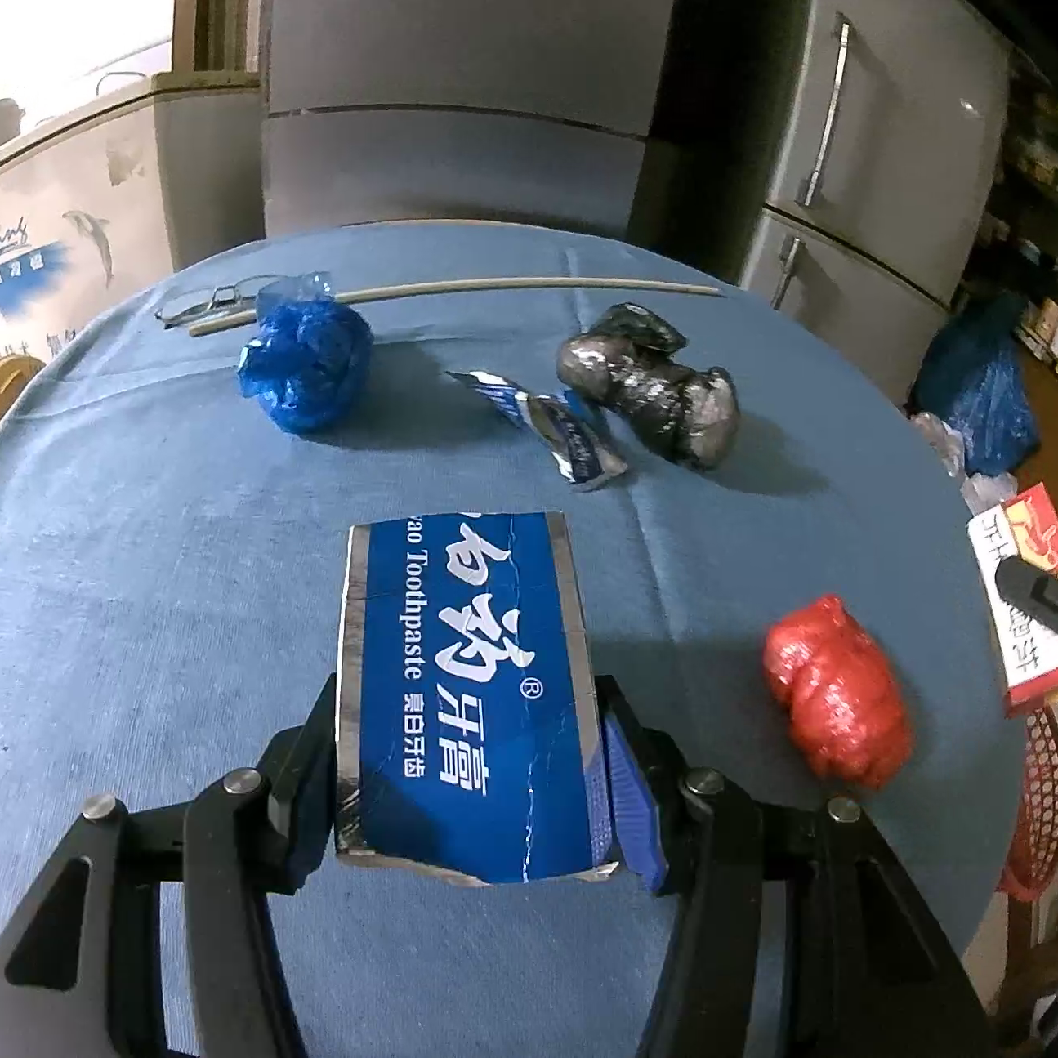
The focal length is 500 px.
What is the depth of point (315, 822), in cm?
7.7
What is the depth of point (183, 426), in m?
0.25
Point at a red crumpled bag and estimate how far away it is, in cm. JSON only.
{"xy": [837, 699], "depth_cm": 13.8}
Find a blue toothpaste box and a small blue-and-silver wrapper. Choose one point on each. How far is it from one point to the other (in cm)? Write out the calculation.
Blue toothpaste box: pixel (465, 691), depth ≈ 10.1 cm
Small blue-and-silver wrapper: pixel (567, 430), depth ≈ 22.9 cm
Gap across the image ≈ 9.9 cm
Depth gap = 22.9 - 10.1 = 12.8 cm
Straight-line distance = √(gap across the image² + depth gap²) = √(9.9² + 12.8²) = 16.2 cm
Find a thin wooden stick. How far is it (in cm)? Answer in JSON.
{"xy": [469, 287], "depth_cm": 39.2}
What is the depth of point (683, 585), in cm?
21.0
